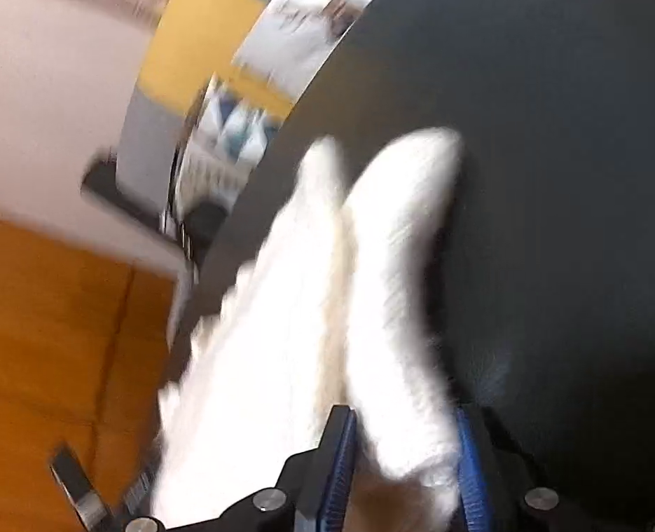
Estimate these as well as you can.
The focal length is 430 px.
Compared with pixel <402, 329>, is pixel <600, 209> farther from the camera? Yes or no? Answer: no
need distance pixel <197, 199> to pixel <402, 329>
Answer in centimetres. Answer in a sentence. Answer: It comes to 107.1 cm.
Camera-to-pixel <384, 453> range, in centimetres? Tell me briefly. Answer: Close to 11.1 cm.
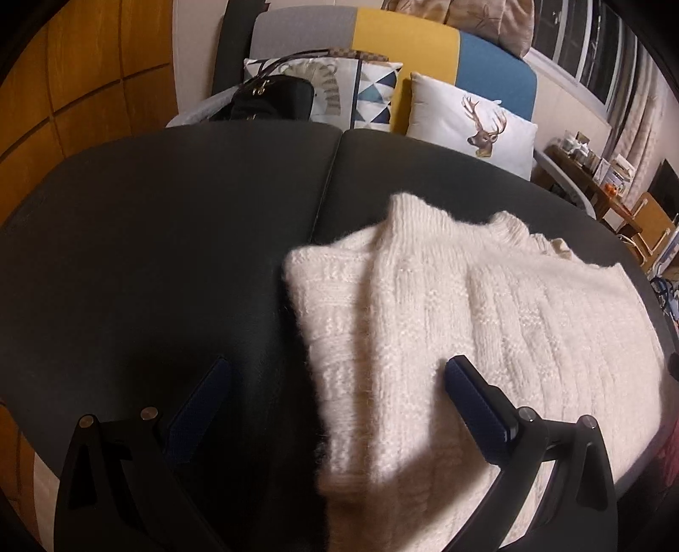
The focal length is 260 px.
Compared with pixel <290, 130>, is pixel <521, 308> farther from the camera? Yes or no? Answer: no
need distance pixel <407, 233> to pixel <138, 273>
Answer in centimetres. Answer in a sentence. Answer: It comes to 20.9 cm.
Camera-to-pixel <138, 273> range, in centimetres? Tell me briefly. Answer: Close to 16.9 cm.
